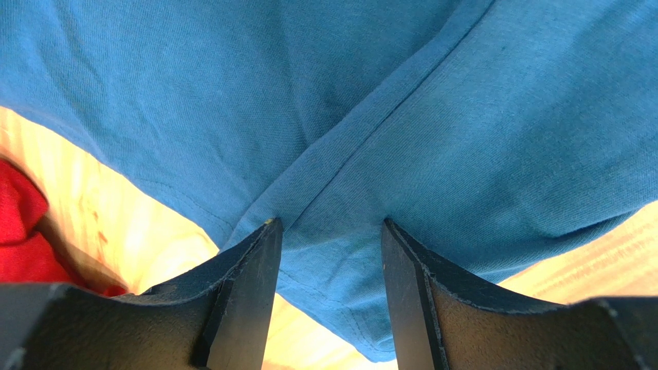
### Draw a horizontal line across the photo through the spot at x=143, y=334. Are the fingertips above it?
Yes.

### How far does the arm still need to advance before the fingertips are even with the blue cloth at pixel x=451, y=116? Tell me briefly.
Still 1.3 cm.

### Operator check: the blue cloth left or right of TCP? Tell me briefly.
Easy: right.

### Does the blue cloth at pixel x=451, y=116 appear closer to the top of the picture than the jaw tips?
Yes.

